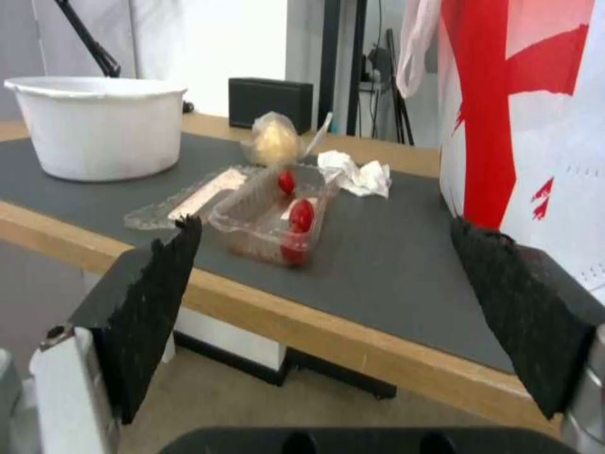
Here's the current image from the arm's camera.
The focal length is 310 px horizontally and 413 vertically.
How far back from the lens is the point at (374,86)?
1.942 metres

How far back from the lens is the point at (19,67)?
1.043 metres

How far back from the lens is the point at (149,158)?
0.437 metres

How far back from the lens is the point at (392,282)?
0.284 metres

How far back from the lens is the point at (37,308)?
1.130 metres

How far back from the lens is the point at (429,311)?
0.255 metres

